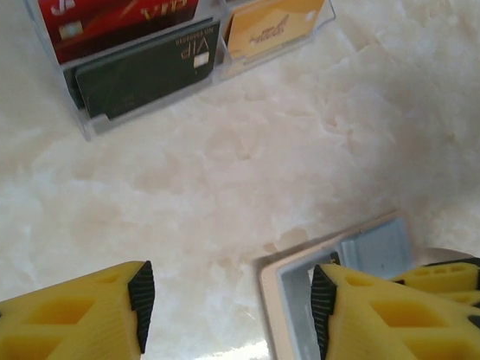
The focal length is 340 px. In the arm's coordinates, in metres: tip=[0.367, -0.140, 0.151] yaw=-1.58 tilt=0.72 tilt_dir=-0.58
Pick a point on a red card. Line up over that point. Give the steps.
Red card: pixel (94, 16)
Where the gripper would land: (140, 234)
Error right in the image ≈ -0.038 m
Error up in the image ≈ 0.109 m
Image right, in the arm's axes = (cos(yaw), sin(yaw)) = (cos(-1.58), sin(-1.58)) = (-0.009, -1.000)
Image up, in the arm's axes = (-sin(yaw), cos(yaw)) = (1.000, -0.009)
Move = error right * image right + error up * image up = -0.038 * (-0.009, -1.000) + 0.109 * (1.000, -0.009) = (0.109, 0.037) m
New position = tip + move = (0.367, -0.140) + (0.109, 0.037) = (0.476, -0.103) m
Length of the move = sqrt(0.109^2 + 0.037^2) = 0.115 m
Lined up already (within 0.02 m)? 0.115 >= 0.02, so no
